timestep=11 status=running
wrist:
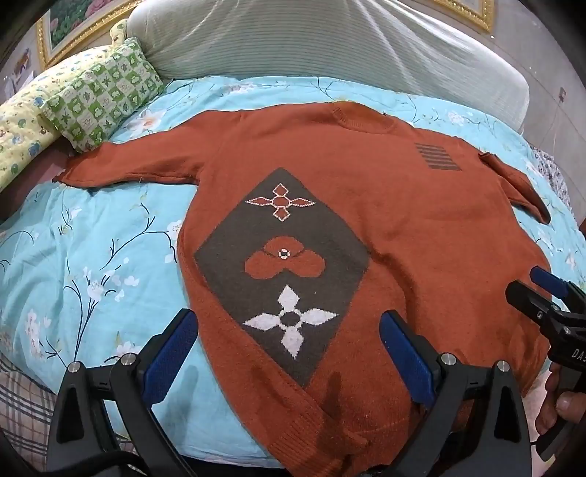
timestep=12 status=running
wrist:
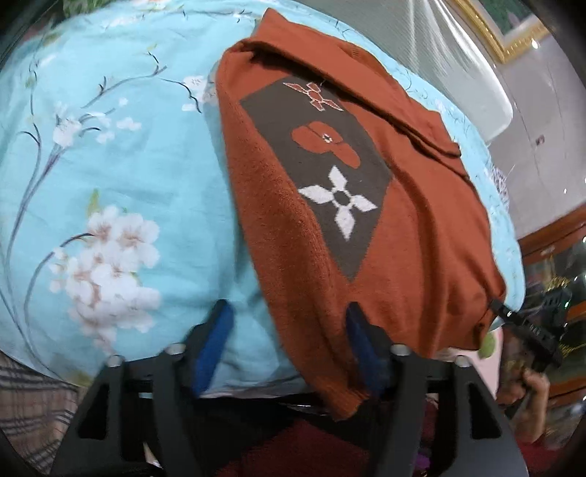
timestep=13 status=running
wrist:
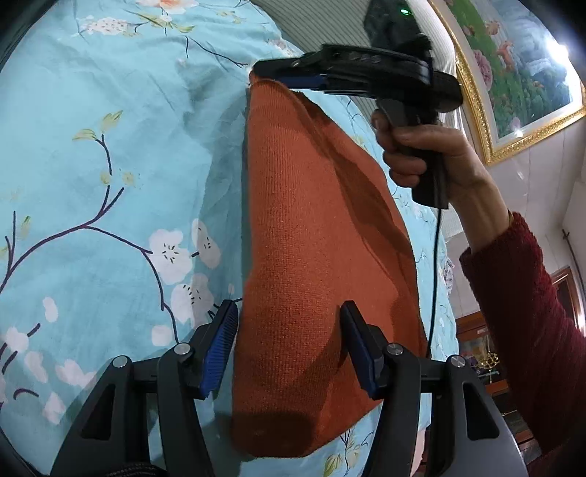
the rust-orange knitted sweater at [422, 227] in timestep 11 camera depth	23.6 cm
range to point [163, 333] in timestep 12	11.0 cm
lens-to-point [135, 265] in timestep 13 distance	8.7 cm
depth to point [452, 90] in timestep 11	50.3 cm
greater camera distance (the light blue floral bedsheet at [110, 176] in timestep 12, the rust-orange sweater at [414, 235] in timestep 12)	the rust-orange sweater
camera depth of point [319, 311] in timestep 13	9.7 cm
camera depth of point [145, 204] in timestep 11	27.9 cm
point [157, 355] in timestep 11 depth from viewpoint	7.4 cm
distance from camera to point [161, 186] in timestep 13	11.0 cm
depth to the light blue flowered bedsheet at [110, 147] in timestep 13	8.7 cm
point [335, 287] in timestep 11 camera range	21.1 cm
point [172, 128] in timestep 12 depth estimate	15.0 cm
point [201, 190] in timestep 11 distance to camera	28.5 cm
